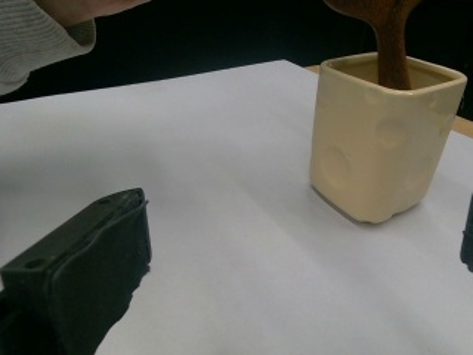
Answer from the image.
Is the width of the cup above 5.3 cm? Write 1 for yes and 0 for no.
1

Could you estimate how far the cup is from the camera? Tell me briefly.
Roughly 21 cm.

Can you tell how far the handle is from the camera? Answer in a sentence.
It's about 22 cm away.

